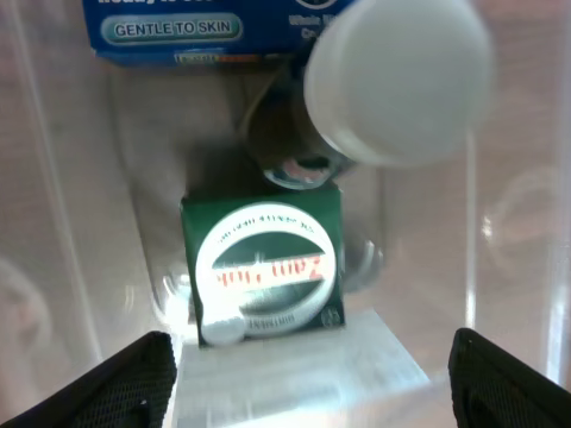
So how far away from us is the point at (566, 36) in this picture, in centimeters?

18.9 centimeters

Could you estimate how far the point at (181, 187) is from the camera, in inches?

6.7 inches

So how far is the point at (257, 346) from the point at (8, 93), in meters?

0.138 meters

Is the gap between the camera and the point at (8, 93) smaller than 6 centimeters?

nope

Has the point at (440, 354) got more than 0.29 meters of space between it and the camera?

nope

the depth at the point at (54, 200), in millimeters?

163 millimeters

